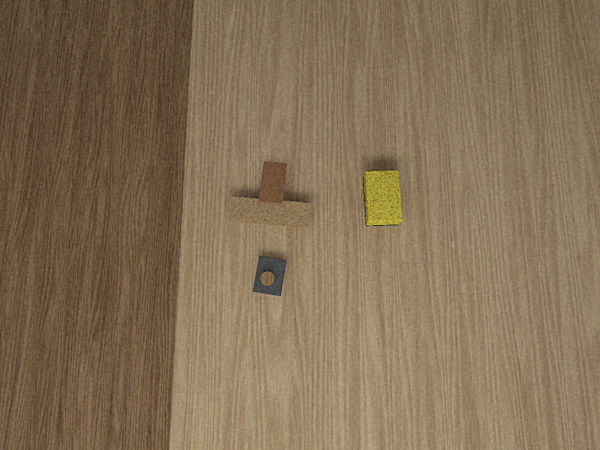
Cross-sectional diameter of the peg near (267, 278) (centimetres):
2.4 centimeters
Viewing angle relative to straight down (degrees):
12°
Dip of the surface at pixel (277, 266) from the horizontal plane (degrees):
0°
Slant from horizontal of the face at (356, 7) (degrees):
0°
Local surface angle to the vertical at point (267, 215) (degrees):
90°
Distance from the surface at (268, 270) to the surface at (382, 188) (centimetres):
23.8 centimeters
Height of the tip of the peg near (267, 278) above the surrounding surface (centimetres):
0.9 centimeters
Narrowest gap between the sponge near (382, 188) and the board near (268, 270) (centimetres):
15.2 centimeters
